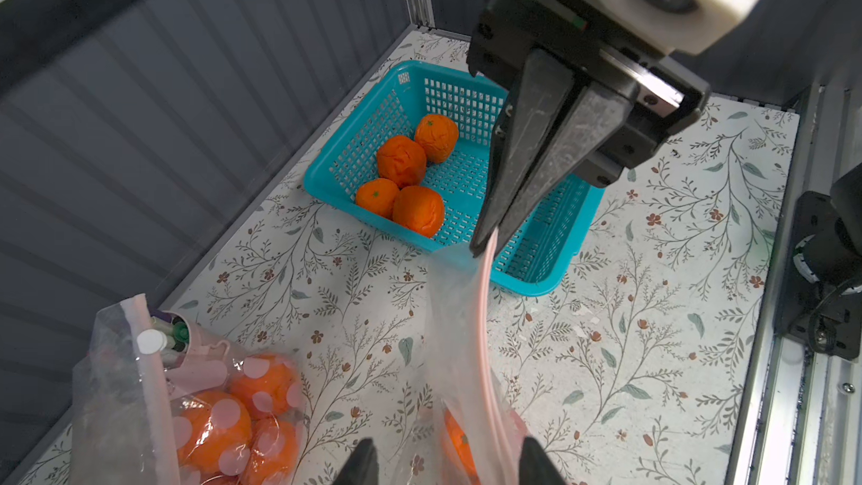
The lateral offset of the bag seen at (195,477) from the gripper fingertips is 21.9 cm left.
The bag seen at (195,477) lies ahead of the gripper tips, along the gripper axis, by 13.4 cm.
